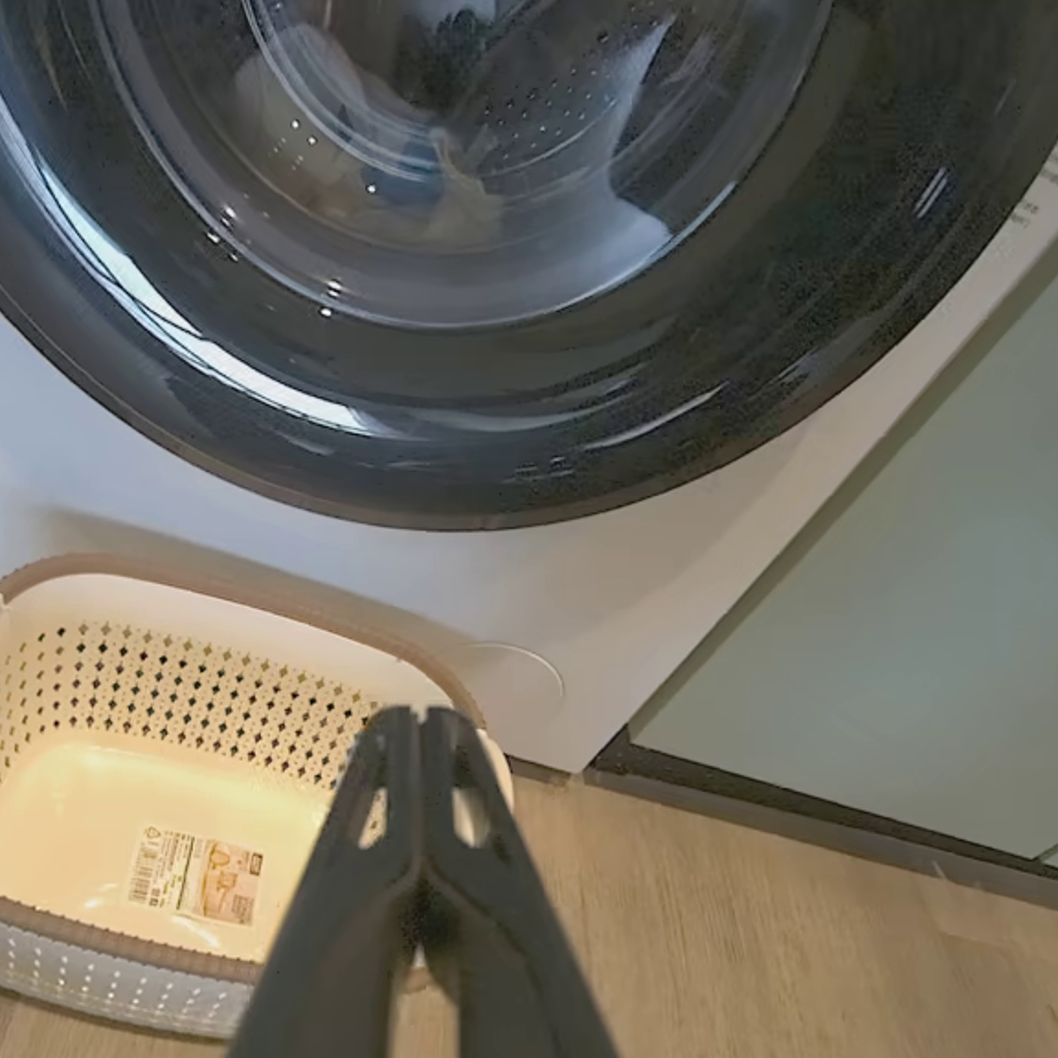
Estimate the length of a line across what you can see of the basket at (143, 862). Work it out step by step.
Physical size ≈ 24.5 cm
Edge pixels: (97, 1014), (227, 589)
Apparent size = √((227 - 97)² + (1014 - 589)²) = 444 px
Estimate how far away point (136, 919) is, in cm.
53.6
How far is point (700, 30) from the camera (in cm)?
36.4
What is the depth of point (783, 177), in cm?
37.9
